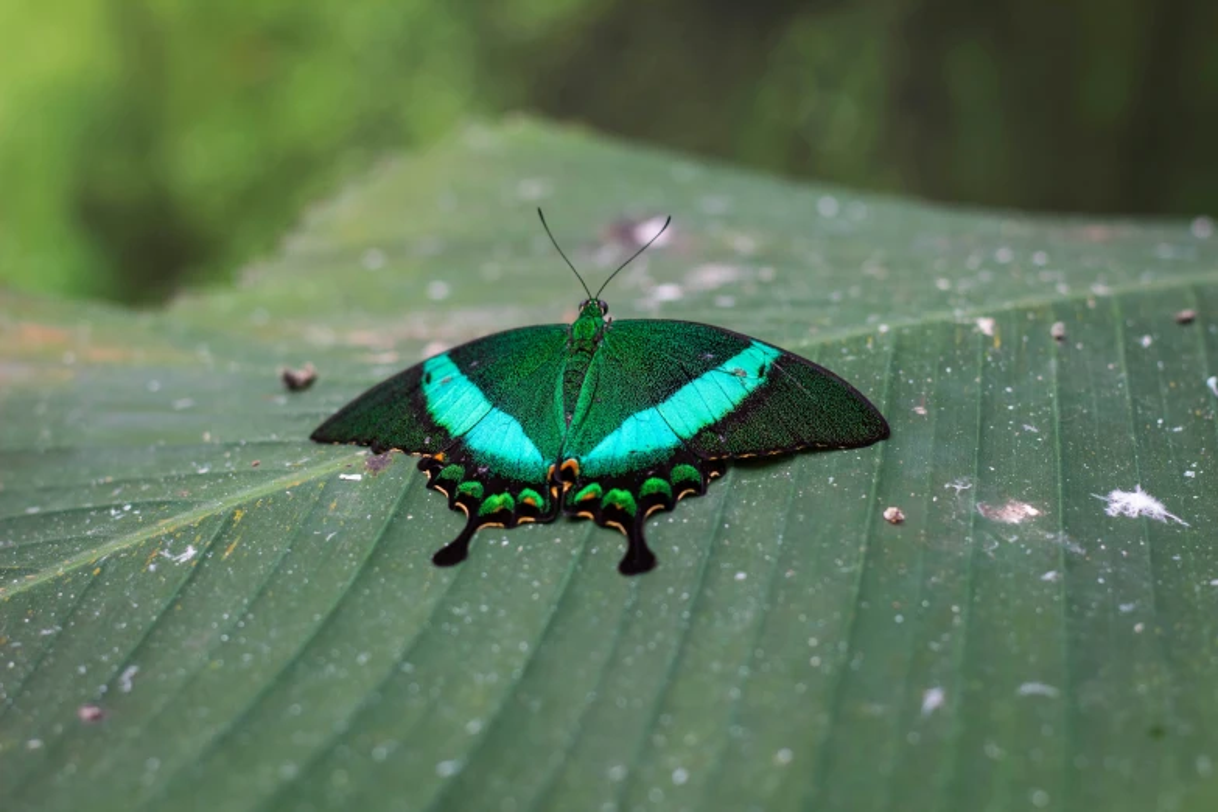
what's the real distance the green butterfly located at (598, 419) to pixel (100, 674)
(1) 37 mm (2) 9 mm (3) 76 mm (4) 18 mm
3
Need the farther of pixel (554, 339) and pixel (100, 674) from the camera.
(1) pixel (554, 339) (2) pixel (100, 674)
1
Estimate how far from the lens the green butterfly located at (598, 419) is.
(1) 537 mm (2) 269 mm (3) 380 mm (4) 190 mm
4
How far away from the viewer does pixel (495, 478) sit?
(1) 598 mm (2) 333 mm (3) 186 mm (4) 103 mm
3
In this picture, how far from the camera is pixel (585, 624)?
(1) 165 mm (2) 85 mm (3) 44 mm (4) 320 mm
1
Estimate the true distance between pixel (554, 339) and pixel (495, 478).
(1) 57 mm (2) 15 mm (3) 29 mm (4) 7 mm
3
